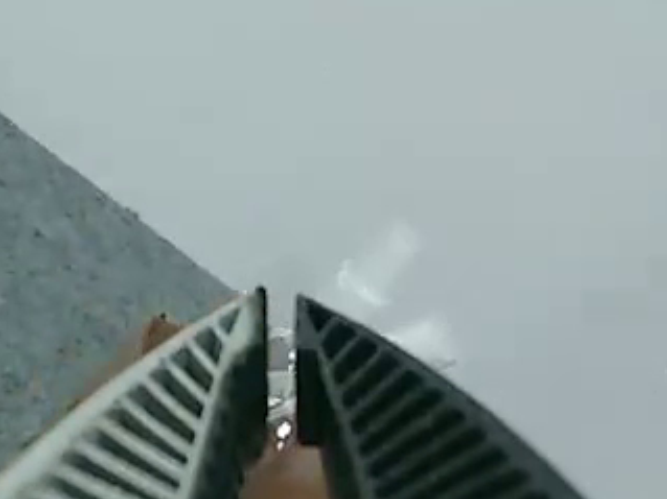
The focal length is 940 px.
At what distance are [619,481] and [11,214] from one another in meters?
0.390

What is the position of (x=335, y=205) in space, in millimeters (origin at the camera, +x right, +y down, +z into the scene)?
(1, -24, 505)

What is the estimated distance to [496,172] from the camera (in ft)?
1.621

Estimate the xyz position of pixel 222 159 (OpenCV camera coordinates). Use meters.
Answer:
(-0.058, -0.047, 0.494)

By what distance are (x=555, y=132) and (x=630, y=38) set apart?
0.060 metres

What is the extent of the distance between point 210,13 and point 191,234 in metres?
0.122

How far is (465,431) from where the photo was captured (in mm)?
102

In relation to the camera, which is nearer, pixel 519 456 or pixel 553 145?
pixel 519 456

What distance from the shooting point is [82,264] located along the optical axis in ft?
1.451

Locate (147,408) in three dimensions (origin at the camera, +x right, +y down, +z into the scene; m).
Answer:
(-0.021, 0.018, 0.109)

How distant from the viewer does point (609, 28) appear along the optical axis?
1.503ft

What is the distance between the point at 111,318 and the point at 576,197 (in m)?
0.247

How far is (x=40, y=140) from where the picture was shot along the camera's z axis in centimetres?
48.9

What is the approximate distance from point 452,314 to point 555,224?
3.07 inches

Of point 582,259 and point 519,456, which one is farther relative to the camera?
point 582,259

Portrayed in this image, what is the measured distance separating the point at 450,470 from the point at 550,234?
16.87 inches

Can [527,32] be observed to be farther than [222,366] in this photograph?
Yes

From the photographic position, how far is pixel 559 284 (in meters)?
0.525

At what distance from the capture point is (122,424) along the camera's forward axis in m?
0.105

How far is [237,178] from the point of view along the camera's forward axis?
1.637 ft

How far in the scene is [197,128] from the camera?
486 millimetres
